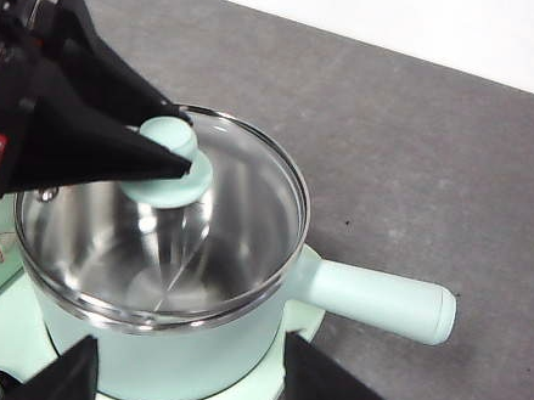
To get my fingers lined up with the lid at pixel (95, 258), which way and how far do I move sideways? Use a full sentence. Answer: Taken left-right from the claw, the lid at pixel (95, 258) is located 6 centimetres to the left.
How far must you still advance to be level with the lid at pixel (95, 258)? Use a full sentence. Answer: The approach depth from the fingertips to the lid at pixel (95, 258) is about 19 centimetres.
